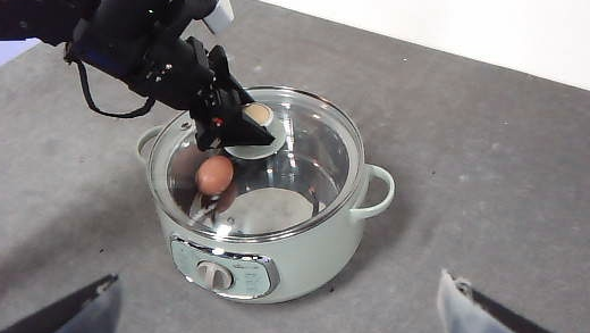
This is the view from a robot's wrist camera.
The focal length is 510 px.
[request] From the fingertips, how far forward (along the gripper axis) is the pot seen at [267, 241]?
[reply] 32.2 centimeters
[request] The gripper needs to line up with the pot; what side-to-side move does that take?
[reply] 2.1 centimeters left
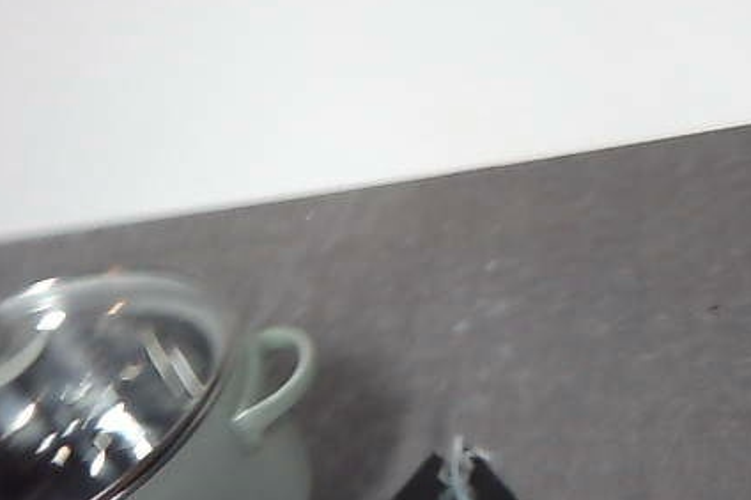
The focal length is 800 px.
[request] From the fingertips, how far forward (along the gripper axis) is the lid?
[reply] 31.2 centimeters
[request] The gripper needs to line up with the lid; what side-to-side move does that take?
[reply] 25.2 centimeters left
